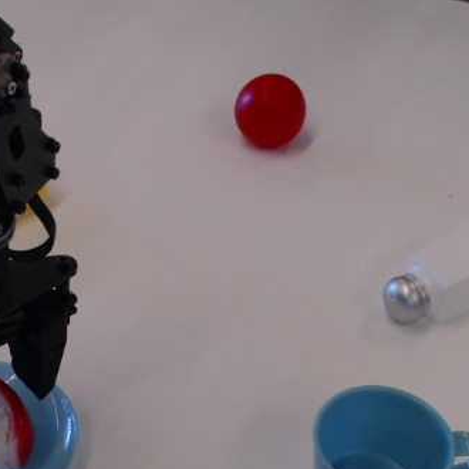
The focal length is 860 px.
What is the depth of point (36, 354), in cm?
39.2
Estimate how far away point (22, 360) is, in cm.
41.0
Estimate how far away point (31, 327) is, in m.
0.383
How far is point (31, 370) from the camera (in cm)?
40.4
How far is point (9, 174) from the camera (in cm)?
29.7
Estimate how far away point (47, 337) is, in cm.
38.0
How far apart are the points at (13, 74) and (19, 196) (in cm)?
4.7
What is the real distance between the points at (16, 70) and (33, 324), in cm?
13.1
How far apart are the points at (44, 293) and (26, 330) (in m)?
0.019
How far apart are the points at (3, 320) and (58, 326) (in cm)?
2.4
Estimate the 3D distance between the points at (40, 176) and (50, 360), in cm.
10.0
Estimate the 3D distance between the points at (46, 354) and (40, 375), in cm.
1.5
